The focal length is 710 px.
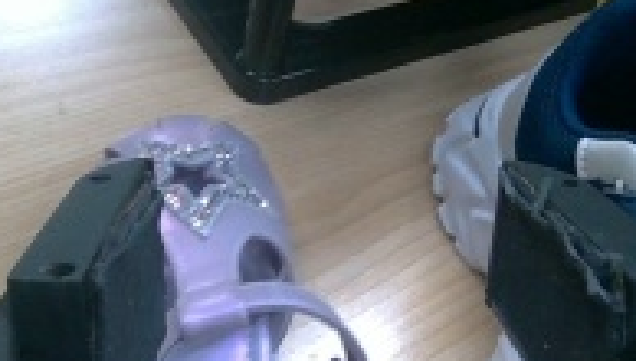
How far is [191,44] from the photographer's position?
0.318m

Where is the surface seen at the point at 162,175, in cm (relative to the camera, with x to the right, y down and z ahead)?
(-4.5, -0.1, 20.5)

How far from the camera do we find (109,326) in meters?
0.079

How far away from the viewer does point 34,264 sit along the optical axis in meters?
0.077

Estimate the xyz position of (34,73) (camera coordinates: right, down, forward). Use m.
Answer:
(-0.115, -0.043, 0.286)

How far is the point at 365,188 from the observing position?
286mm

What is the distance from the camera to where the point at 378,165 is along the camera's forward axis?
295 mm

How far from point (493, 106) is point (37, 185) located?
170mm

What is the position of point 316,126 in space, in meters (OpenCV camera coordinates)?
(-0.001, -0.022, 0.302)

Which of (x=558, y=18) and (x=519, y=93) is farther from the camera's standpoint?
(x=558, y=18)

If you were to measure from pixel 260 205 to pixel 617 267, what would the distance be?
0.460 ft

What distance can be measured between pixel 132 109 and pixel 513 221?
0.685 feet

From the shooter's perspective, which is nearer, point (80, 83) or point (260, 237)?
point (260, 237)

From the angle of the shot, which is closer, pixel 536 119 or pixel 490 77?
pixel 536 119

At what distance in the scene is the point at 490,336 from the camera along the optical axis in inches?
9.98

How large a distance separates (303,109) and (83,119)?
0.297 ft

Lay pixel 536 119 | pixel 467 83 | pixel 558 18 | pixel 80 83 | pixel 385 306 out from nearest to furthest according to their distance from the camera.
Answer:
pixel 536 119, pixel 385 306, pixel 80 83, pixel 467 83, pixel 558 18

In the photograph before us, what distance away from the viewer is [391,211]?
11.07 inches

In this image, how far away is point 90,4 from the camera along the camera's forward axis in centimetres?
32.0

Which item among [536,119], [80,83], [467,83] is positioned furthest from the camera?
[467,83]

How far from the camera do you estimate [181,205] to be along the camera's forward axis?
196mm

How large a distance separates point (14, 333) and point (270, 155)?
214 mm

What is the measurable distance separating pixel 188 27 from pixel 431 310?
0.546 feet
